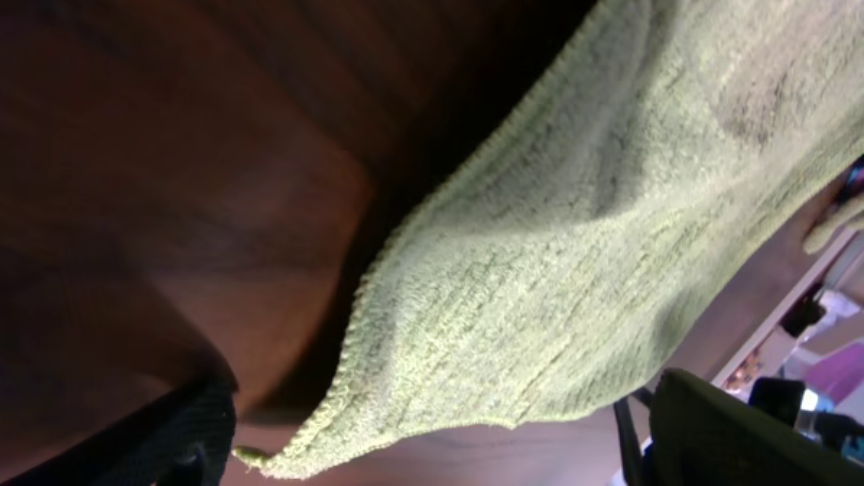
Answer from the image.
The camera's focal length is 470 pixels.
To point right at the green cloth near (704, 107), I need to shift 81 mm right and 43 mm up.
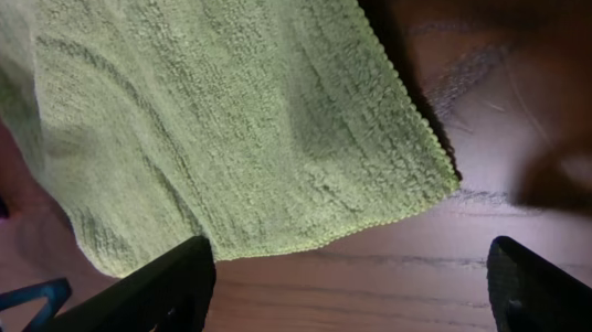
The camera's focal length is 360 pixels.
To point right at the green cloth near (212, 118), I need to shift 60 mm left and 10 mm up.
